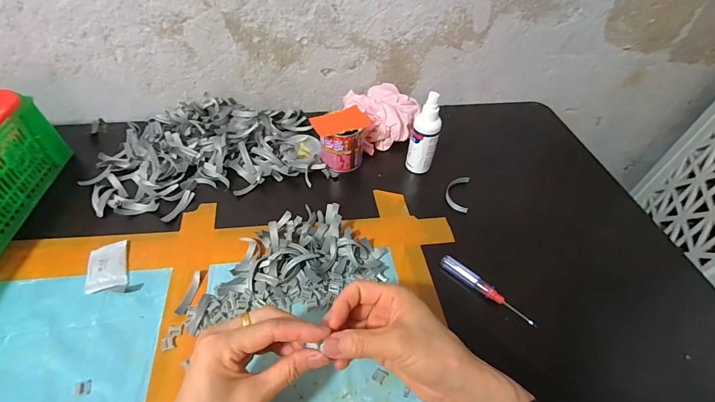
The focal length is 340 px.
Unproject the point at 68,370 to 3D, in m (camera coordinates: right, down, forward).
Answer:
(-0.278, 0.163, 0.329)

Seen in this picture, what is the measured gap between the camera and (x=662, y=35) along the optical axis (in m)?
0.642

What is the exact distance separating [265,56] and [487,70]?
0.397m

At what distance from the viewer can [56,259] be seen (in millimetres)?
414

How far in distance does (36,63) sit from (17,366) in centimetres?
43.1

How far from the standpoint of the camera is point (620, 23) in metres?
0.614

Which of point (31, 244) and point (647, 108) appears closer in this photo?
point (31, 244)

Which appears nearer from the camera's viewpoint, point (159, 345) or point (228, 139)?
point (159, 345)

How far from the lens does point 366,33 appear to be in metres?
0.552

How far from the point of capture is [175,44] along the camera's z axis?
0.522 metres

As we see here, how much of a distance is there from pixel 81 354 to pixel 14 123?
1.035 ft

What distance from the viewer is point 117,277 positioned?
39.1cm

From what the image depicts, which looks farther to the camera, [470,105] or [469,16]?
[470,105]

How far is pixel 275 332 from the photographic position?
0.252 meters

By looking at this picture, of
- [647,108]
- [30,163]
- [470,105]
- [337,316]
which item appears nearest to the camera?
[337,316]

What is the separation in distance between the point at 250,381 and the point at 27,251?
0.376m

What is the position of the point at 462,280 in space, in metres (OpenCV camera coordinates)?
(0.128, 0.096, 0.417)

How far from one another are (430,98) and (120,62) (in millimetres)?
477

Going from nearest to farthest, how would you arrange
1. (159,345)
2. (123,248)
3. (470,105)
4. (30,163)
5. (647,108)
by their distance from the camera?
(159,345) → (123,248) → (30,163) → (470,105) → (647,108)

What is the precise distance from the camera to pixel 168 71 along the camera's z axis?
1.798 feet

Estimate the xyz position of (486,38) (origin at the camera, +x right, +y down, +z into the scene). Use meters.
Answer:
(0.222, -0.280, 0.588)

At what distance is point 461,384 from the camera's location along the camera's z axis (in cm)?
26.5

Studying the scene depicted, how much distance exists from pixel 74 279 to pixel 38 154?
21.4cm
